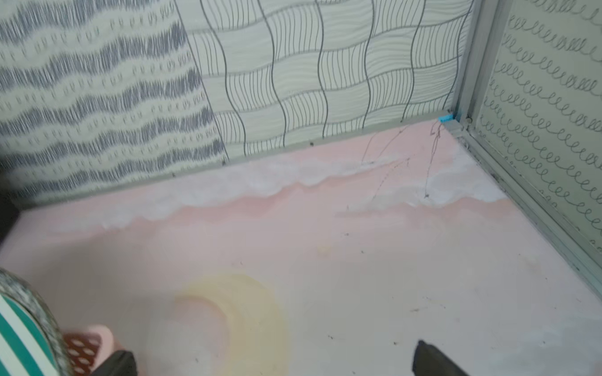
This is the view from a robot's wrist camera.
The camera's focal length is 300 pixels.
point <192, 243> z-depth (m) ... 0.372
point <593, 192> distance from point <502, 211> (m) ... 0.075
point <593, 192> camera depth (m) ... 0.334
